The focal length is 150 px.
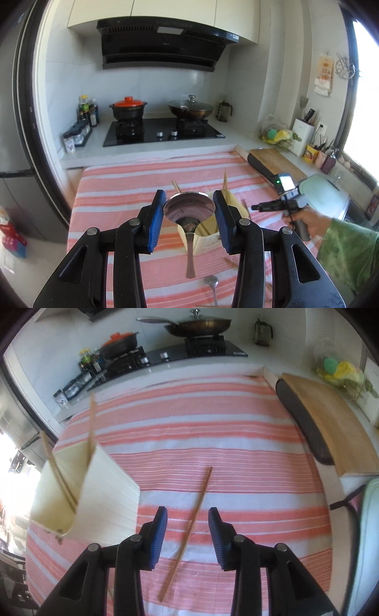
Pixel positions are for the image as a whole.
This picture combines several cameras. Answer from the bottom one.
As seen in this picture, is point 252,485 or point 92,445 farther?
point 252,485

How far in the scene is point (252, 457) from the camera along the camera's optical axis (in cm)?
23.7

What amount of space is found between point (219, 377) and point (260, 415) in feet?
0.719

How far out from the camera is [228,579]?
154 mm

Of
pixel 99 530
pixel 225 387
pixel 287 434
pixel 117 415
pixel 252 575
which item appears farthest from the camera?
pixel 117 415

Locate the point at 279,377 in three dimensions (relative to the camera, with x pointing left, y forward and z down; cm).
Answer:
(-26.0, 28.0, -26.5)

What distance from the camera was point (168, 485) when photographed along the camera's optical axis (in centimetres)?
24.1

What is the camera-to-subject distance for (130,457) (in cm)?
29.1

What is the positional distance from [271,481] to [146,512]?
8.32 inches

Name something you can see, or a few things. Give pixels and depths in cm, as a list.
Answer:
- loose wooden chopstick [189,530]: 19.9 cm

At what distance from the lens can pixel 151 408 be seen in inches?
14.60

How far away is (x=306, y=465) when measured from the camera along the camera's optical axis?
208 mm

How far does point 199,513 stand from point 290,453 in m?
0.205

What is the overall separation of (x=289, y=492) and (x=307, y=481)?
0.051 metres

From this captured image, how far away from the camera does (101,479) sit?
146 millimetres

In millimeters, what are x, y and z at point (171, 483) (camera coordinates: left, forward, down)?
(26, 241, 20)

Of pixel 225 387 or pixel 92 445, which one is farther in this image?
pixel 225 387

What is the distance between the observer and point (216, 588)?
149 mm
